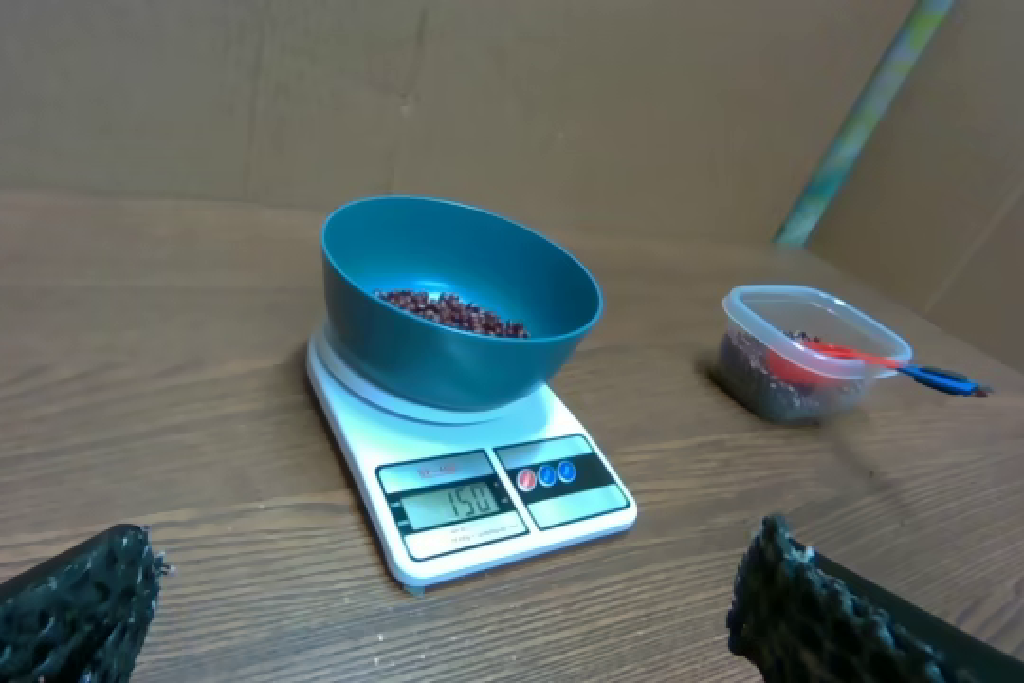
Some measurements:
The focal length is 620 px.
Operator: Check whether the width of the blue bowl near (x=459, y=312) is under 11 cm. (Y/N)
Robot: N
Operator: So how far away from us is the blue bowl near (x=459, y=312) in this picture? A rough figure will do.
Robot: 43 cm
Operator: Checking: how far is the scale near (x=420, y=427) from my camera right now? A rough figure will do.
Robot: 35 cm
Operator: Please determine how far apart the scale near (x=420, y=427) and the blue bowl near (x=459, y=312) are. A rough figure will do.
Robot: 11 cm
